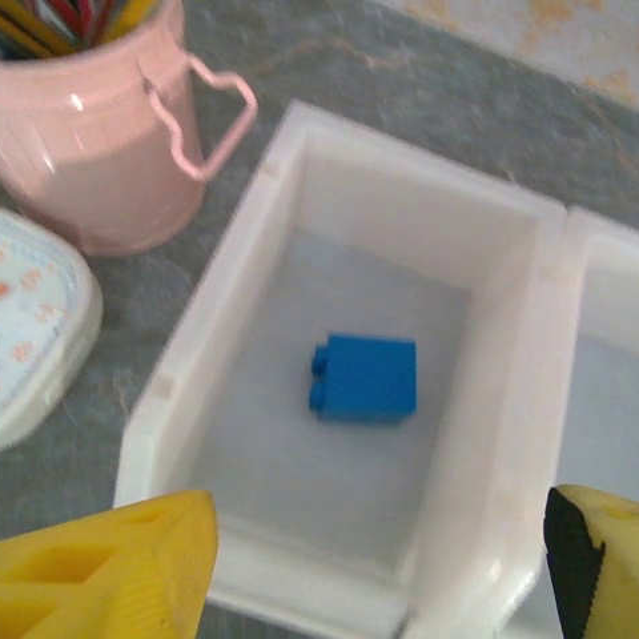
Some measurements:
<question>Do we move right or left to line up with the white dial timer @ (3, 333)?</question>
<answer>Left.</answer>
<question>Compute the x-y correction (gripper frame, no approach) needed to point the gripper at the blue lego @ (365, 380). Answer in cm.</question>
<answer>Left 0.4 cm, then down 4.5 cm.</answer>
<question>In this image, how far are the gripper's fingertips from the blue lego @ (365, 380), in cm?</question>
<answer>Approximately 12.5 cm.</answer>
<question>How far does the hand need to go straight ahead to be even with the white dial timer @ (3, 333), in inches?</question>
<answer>Approximately 4.2 in.</answer>
